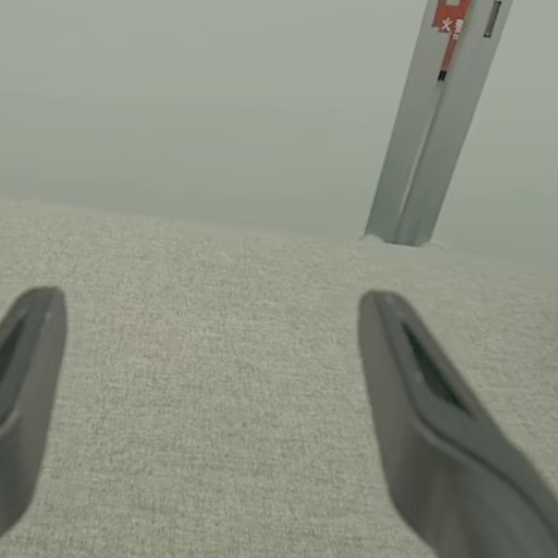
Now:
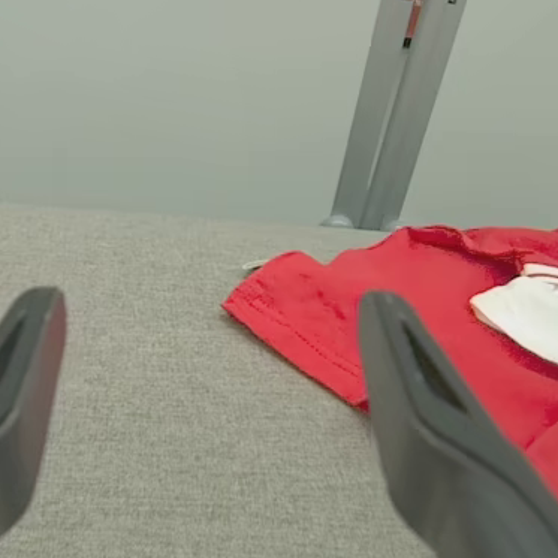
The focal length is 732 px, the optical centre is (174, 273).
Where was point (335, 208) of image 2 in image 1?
[369, 226]
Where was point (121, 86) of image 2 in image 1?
[171, 104]
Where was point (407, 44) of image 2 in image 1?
[443, 76]
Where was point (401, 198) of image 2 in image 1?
[433, 219]
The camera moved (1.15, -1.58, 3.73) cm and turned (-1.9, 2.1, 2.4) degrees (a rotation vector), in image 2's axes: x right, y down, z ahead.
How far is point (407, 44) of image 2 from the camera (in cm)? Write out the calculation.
In image 1: (443, 76)
Lens distortion: small
Corrected for the turn = (443, 76) rotated by (1.9, -2.1, -2.4) degrees = (406, 42)
Parallax in y = 42 − 44 = -2 px, too small to triangulate
Depth by eye ≈ 69.3 cm
